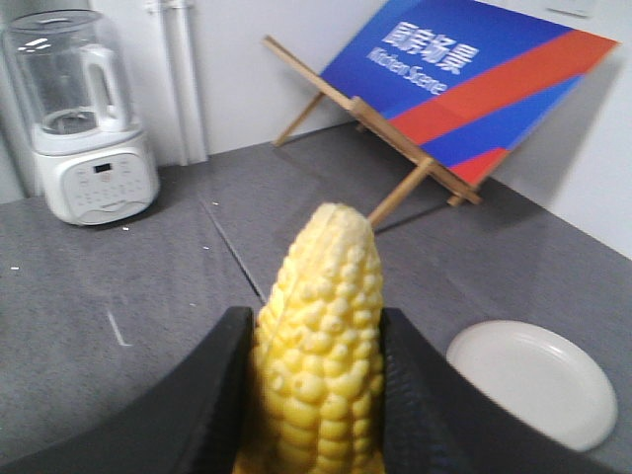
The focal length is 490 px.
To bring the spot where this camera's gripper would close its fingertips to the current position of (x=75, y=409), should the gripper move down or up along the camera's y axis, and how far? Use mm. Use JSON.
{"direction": "down", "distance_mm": 202}

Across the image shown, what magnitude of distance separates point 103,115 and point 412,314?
2.025 ft

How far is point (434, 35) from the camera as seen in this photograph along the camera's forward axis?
3.135 feet

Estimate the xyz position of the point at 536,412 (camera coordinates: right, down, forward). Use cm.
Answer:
(26.8, 22.9, 60.2)

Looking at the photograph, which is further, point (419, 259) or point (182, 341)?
point (419, 259)

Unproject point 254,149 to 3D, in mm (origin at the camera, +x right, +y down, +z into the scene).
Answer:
(-153, -184, 1193)

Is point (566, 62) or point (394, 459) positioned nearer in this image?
point (394, 459)

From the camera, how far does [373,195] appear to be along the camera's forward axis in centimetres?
102.2

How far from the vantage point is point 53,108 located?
34.08 inches

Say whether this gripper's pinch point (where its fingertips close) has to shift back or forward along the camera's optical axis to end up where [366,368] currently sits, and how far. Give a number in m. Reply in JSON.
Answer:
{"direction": "back", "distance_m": 0.029}

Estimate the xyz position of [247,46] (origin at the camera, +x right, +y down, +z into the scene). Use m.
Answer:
(-0.145, -0.373, 1.026)

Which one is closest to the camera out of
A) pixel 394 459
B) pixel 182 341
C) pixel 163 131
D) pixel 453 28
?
pixel 394 459

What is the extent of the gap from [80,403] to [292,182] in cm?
59.9

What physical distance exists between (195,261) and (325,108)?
1.818ft

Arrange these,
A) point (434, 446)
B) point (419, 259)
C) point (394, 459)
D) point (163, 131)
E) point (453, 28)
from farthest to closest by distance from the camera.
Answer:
1. point (163, 131)
2. point (453, 28)
3. point (419, 259)
4. point (394, 459)
5. point (434, 446)

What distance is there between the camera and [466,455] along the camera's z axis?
0.061 meters

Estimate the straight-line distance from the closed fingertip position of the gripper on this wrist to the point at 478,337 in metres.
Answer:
0.620

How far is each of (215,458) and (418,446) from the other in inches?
1.02

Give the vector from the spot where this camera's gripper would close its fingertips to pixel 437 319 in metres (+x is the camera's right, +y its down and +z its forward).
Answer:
(0.182, 0.112, 0.615)

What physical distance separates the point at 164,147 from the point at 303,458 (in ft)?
3.441

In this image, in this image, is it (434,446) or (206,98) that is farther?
(206,98)

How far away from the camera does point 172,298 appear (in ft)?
2.553

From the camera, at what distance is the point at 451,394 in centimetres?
7.8

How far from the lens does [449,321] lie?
73.1cm

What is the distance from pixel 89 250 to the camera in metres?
0.886

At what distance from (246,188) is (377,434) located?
972 mm

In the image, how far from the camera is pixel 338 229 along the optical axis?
106mm
